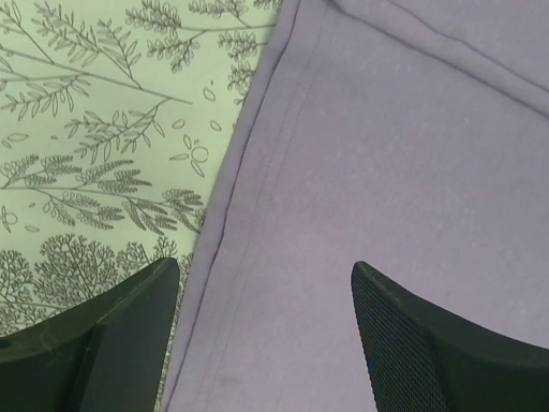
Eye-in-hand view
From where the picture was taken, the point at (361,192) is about 23.0 centimetres away.
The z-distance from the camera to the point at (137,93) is 20.0 centimetres.
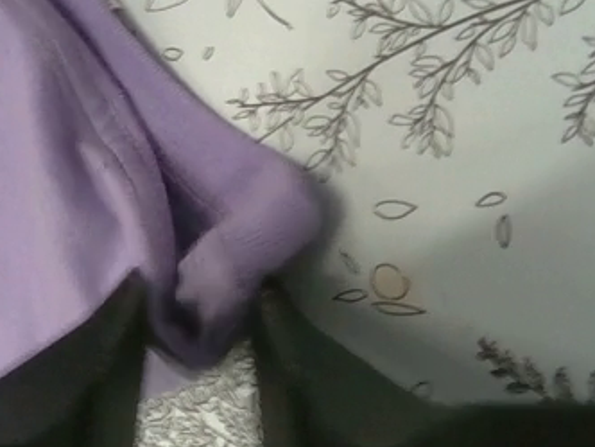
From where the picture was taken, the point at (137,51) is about 15.3 centimetres away.
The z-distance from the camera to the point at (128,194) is 15.1 centimetres.
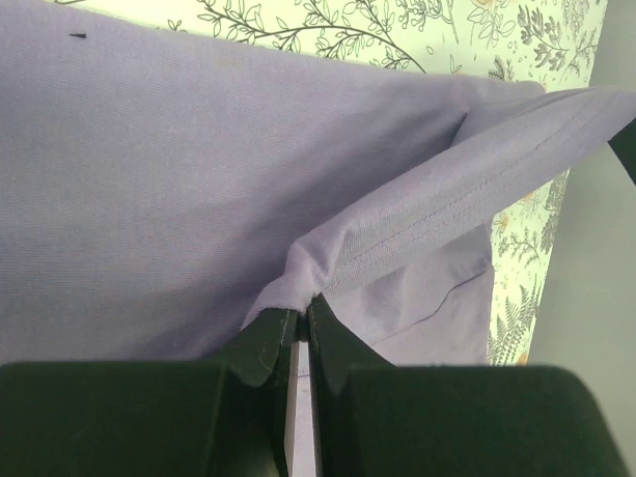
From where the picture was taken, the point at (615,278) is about 44.1 centimetres away.
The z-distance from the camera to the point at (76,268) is 10.9 centimetres.
